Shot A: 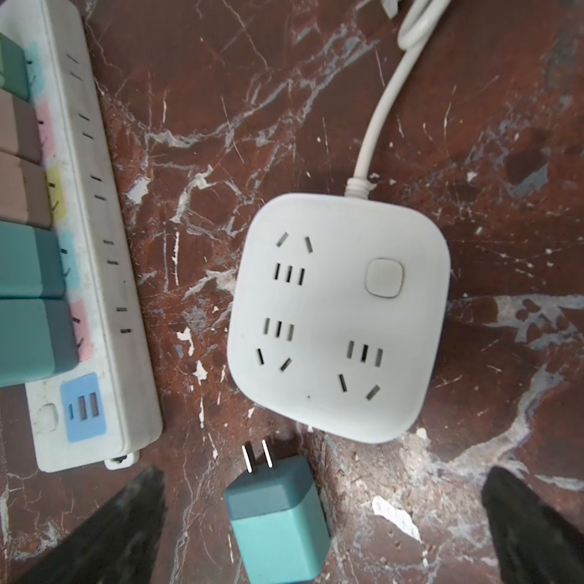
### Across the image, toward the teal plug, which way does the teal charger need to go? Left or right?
Right.

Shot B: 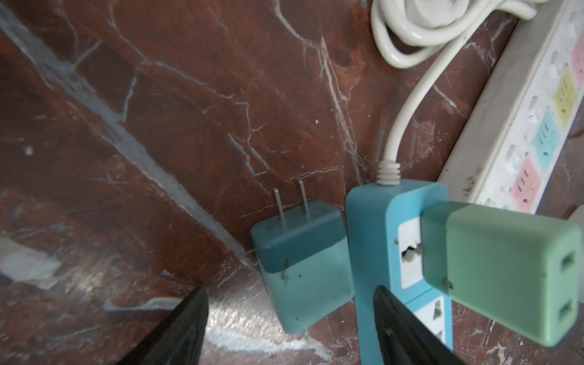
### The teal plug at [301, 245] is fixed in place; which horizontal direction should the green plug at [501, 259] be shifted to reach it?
Left.

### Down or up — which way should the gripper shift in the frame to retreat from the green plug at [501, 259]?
Down.

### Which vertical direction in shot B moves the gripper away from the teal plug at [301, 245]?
Down.

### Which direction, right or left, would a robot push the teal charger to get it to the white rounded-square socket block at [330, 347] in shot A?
Right.

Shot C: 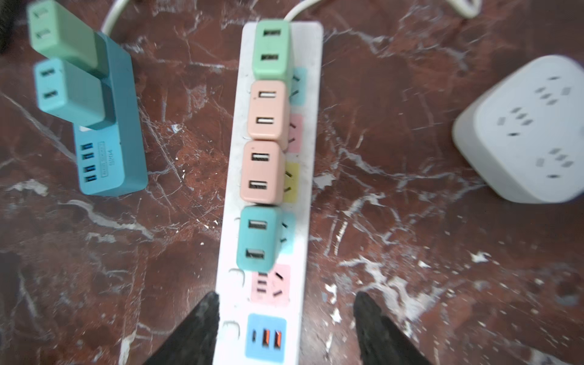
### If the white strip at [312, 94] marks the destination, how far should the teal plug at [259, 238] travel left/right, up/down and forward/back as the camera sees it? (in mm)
43 mm to the right, 111 mm up and 52 mm forward.

